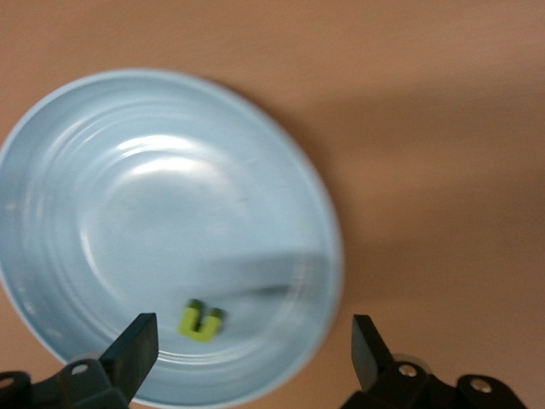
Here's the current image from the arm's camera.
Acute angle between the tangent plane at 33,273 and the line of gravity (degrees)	49
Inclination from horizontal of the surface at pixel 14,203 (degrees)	53
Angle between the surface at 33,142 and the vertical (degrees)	31
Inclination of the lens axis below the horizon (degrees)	73
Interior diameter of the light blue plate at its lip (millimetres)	189
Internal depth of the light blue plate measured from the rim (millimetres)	22
